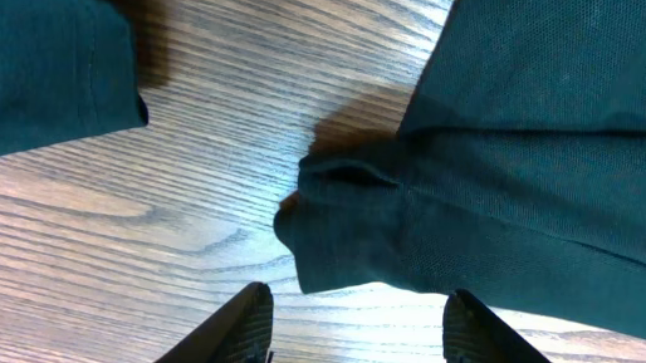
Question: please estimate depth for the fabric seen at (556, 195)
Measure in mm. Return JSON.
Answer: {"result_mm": 149}

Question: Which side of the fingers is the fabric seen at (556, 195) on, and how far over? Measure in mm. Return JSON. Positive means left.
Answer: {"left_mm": -72}

